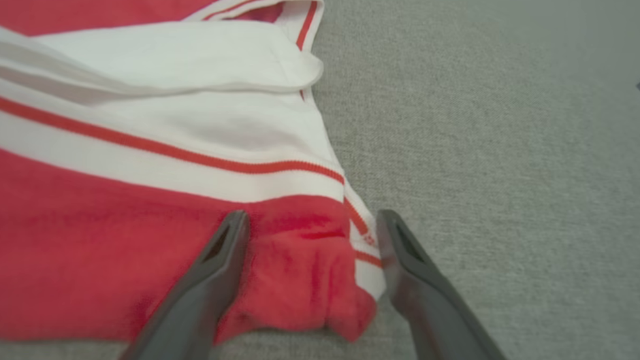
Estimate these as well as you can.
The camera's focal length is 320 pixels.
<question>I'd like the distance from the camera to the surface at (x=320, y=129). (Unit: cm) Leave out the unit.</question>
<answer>11.6</answer>
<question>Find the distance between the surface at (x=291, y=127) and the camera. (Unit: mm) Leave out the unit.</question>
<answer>109</answer>
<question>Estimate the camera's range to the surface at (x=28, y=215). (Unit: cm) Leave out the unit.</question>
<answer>7.8</answer>
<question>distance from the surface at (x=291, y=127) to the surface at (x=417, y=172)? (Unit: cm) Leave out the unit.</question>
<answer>5.1</answer>
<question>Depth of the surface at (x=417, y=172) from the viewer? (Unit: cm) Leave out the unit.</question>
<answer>12.4</answer>
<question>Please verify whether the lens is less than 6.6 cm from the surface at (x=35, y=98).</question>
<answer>nope</answer>
